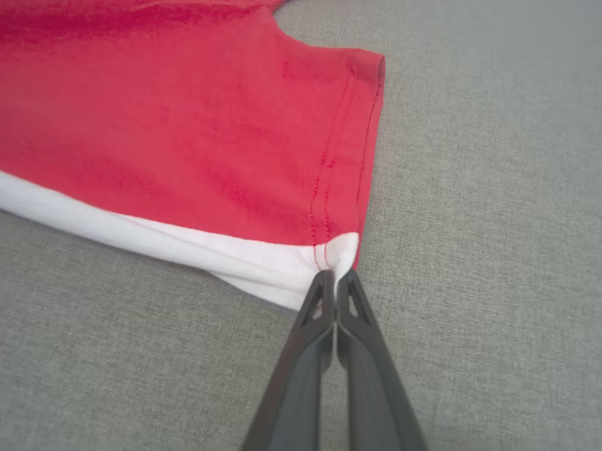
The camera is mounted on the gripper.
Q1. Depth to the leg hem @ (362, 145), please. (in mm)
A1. around 155 mm

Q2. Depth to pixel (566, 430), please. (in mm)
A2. around 105 mm

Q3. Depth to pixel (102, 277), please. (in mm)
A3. around 133 mm

